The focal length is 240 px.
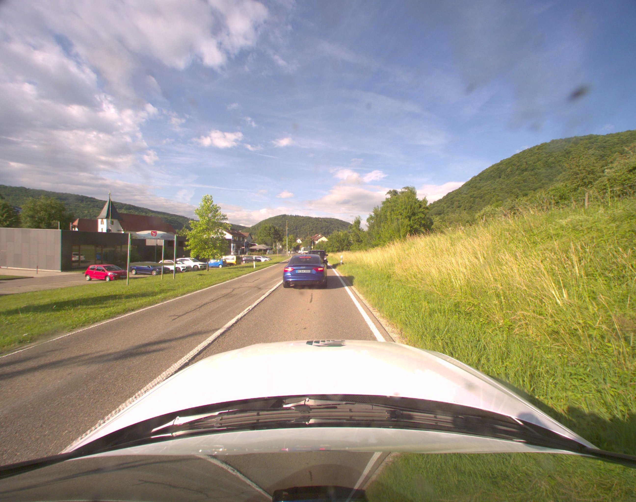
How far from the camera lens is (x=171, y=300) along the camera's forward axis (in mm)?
7603

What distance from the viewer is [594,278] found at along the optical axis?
461 cm

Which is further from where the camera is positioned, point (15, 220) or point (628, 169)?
point (15, 220)

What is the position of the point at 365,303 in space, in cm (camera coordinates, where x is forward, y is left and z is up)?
(695, -127, -155)

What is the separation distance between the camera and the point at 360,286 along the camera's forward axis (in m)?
9.58

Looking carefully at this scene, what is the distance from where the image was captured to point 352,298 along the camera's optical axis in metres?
7.45

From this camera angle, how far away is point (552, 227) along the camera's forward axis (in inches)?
300

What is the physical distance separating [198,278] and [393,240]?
658 inches

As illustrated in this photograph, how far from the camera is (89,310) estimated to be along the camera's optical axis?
7593 millimetres

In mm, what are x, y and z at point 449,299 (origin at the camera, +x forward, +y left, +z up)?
(5860, -3135, -1207)

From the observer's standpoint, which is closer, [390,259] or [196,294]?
[196,294]

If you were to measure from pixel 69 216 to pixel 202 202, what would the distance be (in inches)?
2492

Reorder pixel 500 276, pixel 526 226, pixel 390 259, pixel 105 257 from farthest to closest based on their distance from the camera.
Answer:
pixel 105 257 > pixel 390 259 > pixel 526 226 > pixel 500 276

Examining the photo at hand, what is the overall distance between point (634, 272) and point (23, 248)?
49434mm

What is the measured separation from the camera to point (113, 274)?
71.2ft

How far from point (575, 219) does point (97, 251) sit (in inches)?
1821

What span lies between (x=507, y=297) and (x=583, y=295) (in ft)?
3.47

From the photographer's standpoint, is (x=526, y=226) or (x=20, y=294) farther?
(x=20, y=294)

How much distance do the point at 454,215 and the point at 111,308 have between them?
65629 millimetres

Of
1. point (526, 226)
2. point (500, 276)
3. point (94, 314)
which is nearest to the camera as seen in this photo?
point (500, 276)

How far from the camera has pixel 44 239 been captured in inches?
1136

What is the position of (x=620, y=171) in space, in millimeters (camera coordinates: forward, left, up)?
(28115, -35201, 9066)

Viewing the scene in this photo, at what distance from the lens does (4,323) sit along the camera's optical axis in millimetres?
6345
